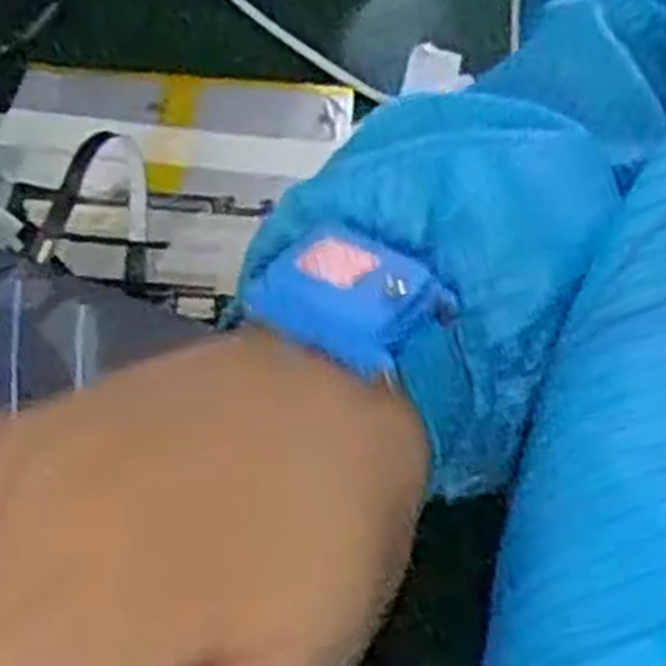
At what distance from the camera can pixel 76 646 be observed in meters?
0.176

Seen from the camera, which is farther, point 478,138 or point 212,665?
point 478,138

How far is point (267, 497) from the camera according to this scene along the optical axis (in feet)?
0.662

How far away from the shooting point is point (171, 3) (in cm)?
49.3

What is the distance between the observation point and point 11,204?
38.2 cm

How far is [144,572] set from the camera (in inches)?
7.30

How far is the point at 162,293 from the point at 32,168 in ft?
0.268

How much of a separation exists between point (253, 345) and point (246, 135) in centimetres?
18.6

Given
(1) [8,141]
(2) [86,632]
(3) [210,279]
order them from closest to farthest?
(2) [86,632]
(3) [210,279]
(1) [8,141]

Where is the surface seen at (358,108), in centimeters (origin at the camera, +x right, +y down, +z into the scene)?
(1.0, -8.7, 42.6)

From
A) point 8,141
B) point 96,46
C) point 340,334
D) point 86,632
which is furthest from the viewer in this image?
point 96,46

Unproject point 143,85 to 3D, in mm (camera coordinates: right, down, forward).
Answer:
(-73, -96, 420)

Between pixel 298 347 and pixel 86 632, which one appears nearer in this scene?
pixel 86 632

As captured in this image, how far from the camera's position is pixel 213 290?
35.4 cm

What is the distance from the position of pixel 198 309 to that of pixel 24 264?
0.061 metres

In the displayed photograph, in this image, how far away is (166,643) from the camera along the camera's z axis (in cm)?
18.3

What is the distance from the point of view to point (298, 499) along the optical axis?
0.205m

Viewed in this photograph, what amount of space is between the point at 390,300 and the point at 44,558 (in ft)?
0.288

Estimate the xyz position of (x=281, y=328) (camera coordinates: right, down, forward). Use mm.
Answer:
(-11, -1, 234)

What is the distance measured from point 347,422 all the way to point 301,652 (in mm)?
45

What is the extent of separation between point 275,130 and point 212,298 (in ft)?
0.284

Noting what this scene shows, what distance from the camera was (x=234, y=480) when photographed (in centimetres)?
20.0
